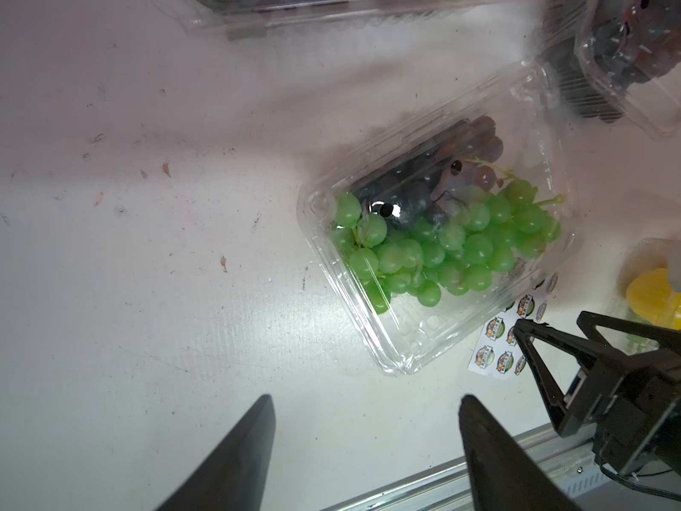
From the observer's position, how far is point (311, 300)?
0.748 ft

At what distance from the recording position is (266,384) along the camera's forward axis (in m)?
0.237

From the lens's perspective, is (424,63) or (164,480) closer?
(424,63)

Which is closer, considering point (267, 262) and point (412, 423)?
point (267, 262)

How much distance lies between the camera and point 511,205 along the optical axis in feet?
0.617

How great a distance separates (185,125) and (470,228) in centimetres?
19.1

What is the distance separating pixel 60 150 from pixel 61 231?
4.4cm

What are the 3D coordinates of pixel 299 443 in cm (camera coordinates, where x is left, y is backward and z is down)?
(3.4, -25.7, 15.3)

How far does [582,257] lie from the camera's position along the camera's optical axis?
28.2cm

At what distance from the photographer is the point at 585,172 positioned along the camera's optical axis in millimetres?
259

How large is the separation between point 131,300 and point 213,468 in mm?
171

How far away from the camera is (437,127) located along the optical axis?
21.6cm

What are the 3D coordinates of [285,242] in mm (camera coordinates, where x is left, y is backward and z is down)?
(39, -213, -9)

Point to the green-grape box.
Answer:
[438, 230]

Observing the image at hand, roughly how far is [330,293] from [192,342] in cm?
10.3

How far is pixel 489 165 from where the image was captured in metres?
0.189

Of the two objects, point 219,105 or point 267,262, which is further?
point 267,262

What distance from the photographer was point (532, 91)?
22.7cm

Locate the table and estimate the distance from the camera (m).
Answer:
(133, 288), 0.200 m
